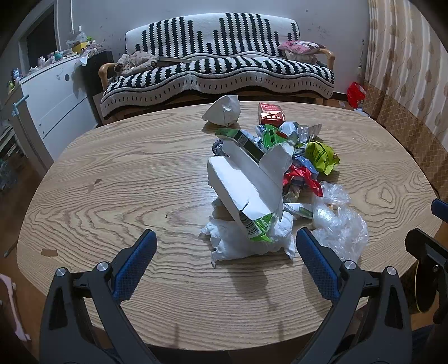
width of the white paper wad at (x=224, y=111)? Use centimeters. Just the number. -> 7
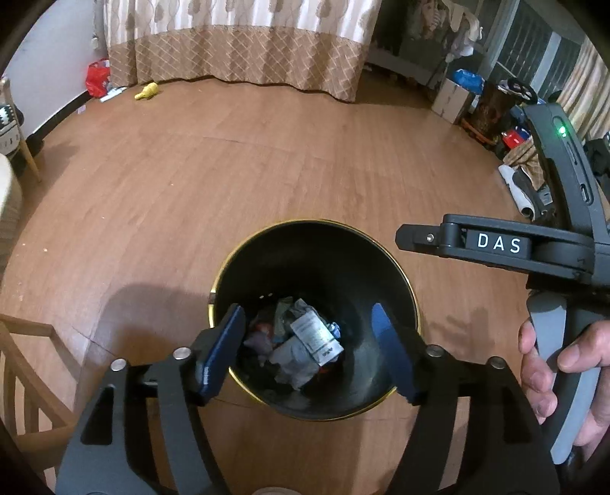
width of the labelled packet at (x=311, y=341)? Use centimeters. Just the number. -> 5
